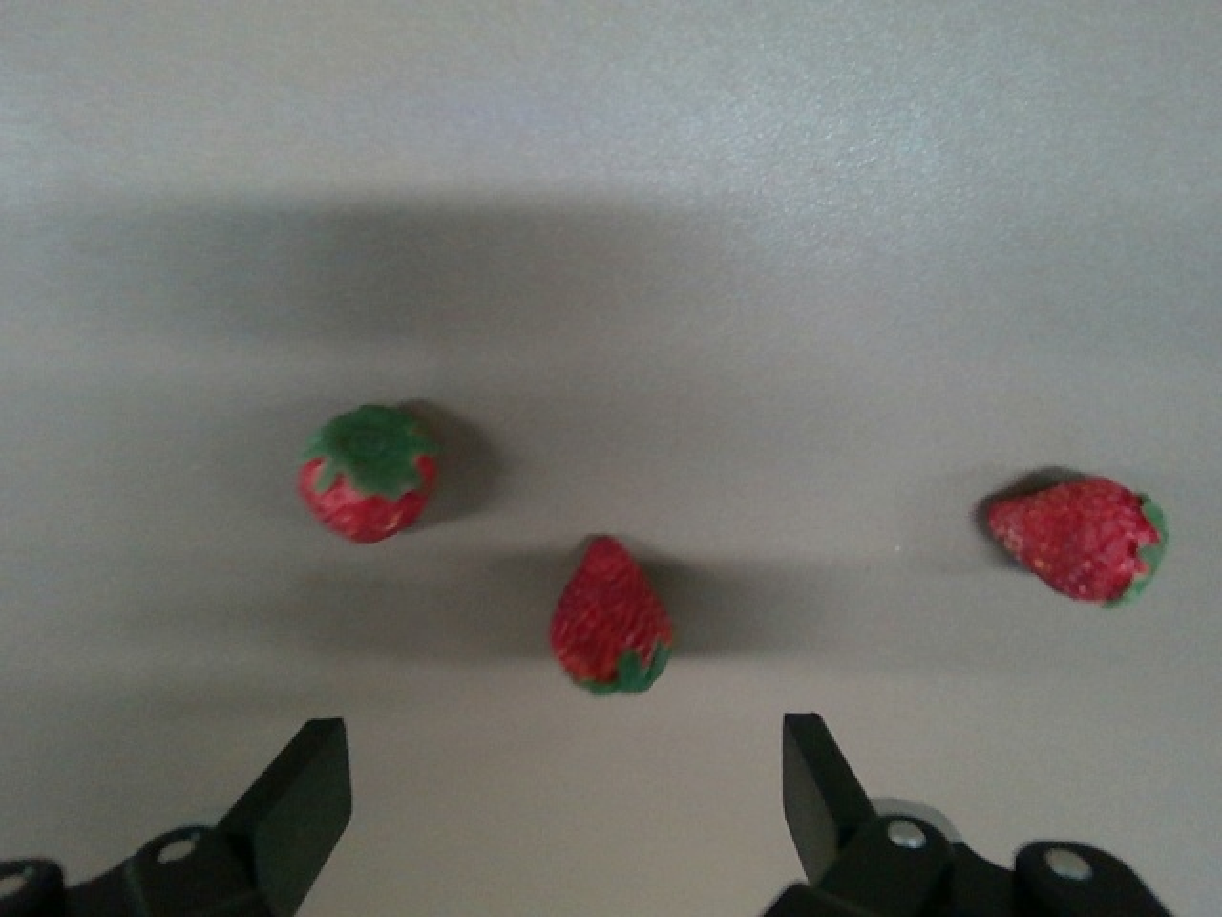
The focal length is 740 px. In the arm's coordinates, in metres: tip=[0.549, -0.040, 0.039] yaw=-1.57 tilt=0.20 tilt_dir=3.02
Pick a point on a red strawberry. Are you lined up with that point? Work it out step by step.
Red strawberry: pixel (613, 635)
Going straight down, the gripper lands at: (572, 686)
Offset right in the picture ~ 0.010 m
Offset up in the picture ~ 0.013 m
Picture right, in the arm's axes = (cos(yaw), sin(yaw)) = (cos(-1.57), sin(-1.57)) = (0.001, -1.000)
Picture up, in the arm's axes = (-sin(yaw), cos(yaw)) = (1.000, 0.001)
Move = offset right * picture right + offset up * picture up = 0.010 * (0.001, -1.000) + 0.013 * (1.000, 0.001) = (0.013, -0.010) m
New position = tip + move = (0.549, -0.040) + (0.013, -0.010) = (0.562, -0.050) m
Distance to move = sqrt(0.013**2 + (-0.010)**2) = 0.016 m
Lined up (within 0.02 m)? 0.016 < 0.02, so yes
